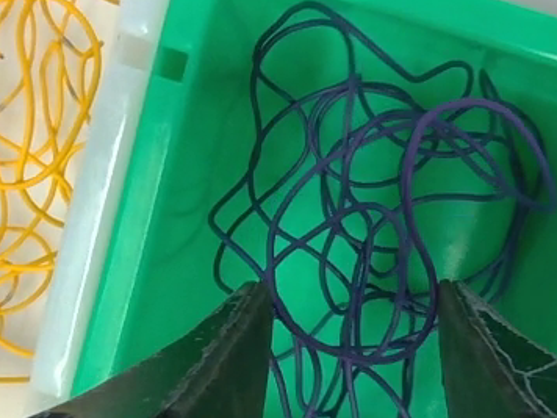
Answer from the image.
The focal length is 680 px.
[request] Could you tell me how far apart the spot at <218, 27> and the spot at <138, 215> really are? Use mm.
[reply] I get 48 mm.
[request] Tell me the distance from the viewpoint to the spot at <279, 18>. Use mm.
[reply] Somewhere near 168 mm.
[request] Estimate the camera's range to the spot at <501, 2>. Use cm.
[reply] Estimated at 14.4 cm.
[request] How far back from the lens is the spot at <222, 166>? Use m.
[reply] Close to 0.220 m.
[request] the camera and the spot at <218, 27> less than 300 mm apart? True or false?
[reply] true
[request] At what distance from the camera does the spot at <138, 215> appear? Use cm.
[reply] Estimated at 16.4 cm.
